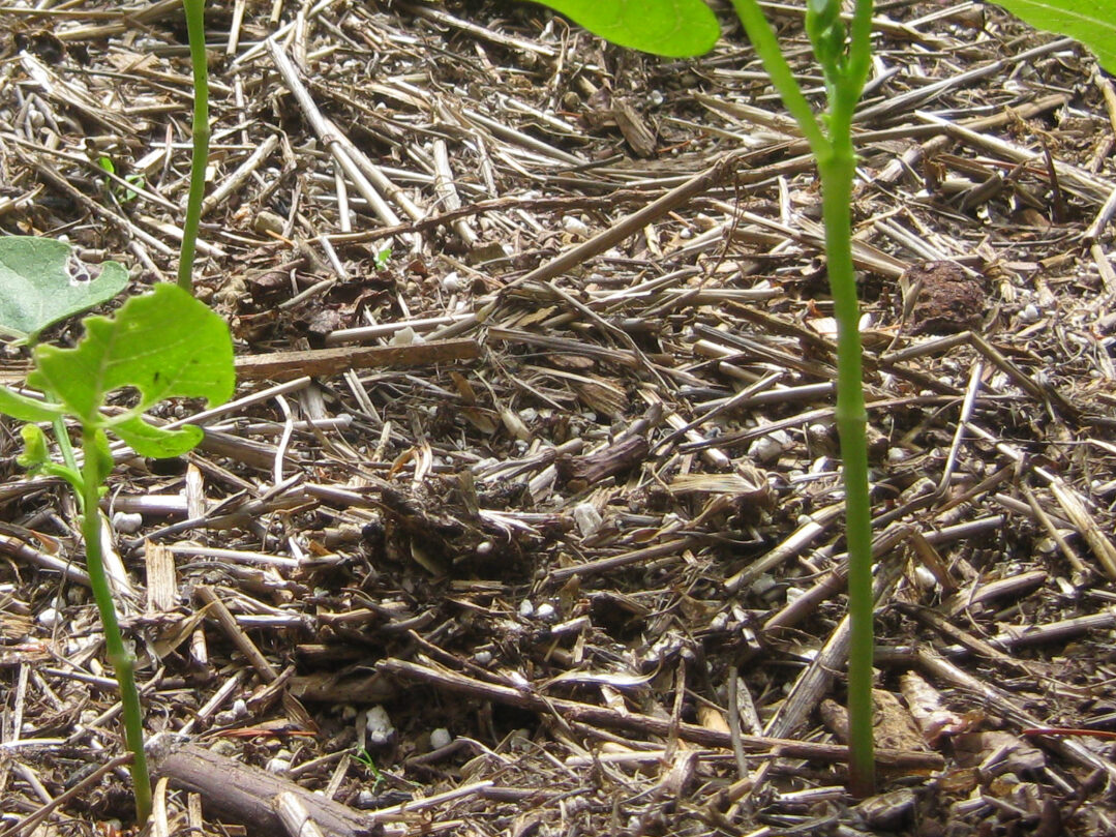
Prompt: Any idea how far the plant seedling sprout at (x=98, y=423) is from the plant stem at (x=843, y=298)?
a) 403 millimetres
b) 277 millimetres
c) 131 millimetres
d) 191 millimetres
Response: c) 131 millimetres

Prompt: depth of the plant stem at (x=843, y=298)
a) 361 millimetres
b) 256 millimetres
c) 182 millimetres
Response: a) 361 millimetres

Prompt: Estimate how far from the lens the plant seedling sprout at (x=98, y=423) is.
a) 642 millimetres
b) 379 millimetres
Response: b) 379 millimetres

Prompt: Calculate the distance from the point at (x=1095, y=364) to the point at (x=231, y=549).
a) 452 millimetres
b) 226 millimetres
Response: b) 226 millimetres

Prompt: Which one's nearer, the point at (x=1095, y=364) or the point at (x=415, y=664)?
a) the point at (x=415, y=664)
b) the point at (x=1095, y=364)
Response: a) the point at (x=415, y=664)

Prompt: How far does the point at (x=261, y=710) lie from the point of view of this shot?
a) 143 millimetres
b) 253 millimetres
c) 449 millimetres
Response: c) 449 millimetres

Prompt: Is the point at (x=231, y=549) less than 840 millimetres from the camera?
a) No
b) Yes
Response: b) Yes

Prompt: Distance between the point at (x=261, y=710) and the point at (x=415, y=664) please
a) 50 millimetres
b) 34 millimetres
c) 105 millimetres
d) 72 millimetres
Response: b) 34 millimetres

